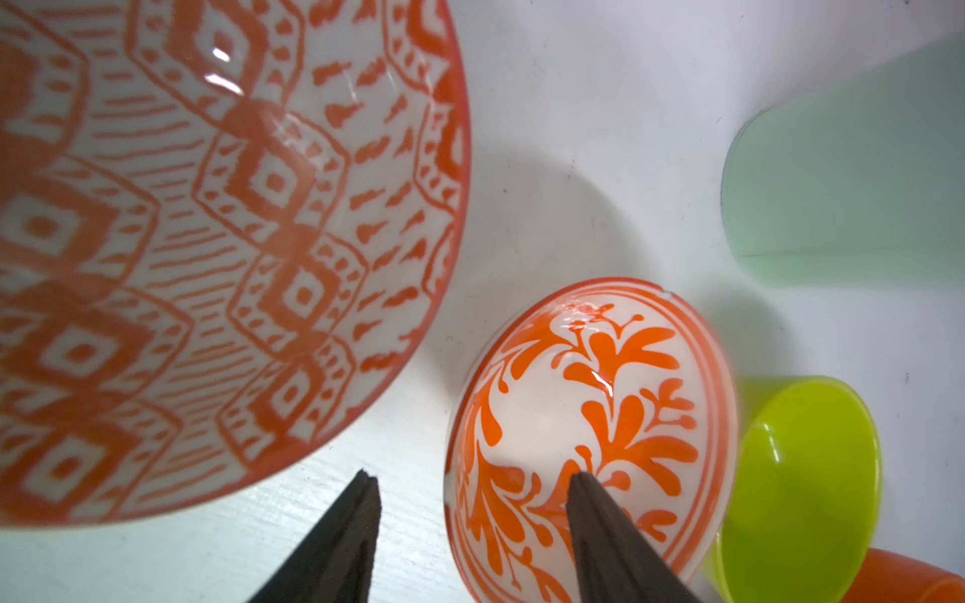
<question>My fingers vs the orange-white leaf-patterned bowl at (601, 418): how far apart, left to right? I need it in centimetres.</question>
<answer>5.7 cm right</answer>
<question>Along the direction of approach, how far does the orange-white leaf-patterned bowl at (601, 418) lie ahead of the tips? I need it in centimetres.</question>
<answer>5.2 cm</answer>
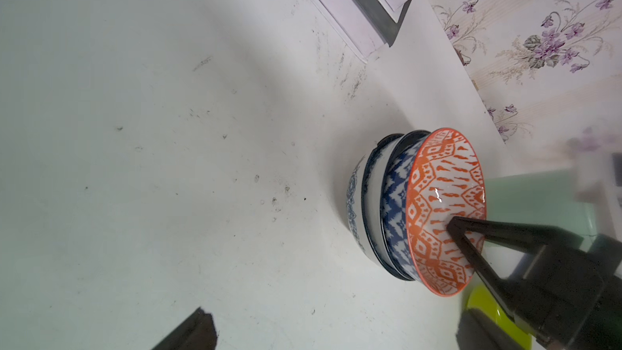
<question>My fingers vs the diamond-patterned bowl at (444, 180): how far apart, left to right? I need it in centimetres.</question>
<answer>9.7 cm right</answer>
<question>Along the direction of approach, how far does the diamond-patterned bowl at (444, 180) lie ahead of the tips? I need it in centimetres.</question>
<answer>15.3 cm</answer>
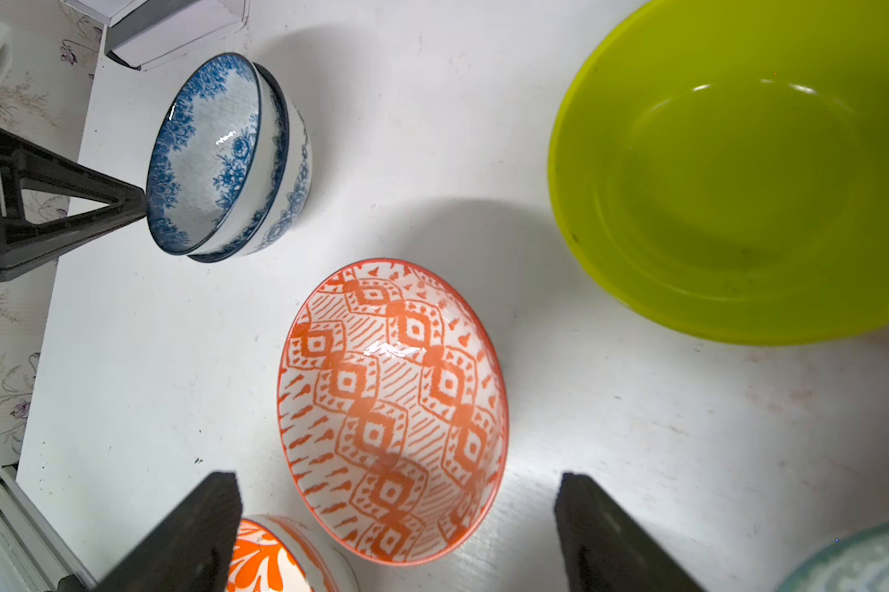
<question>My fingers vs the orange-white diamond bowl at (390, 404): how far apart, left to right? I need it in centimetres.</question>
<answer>0.1 cm left</answer>
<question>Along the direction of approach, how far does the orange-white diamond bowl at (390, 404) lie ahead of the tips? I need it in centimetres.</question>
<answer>10.4 cm</answer>
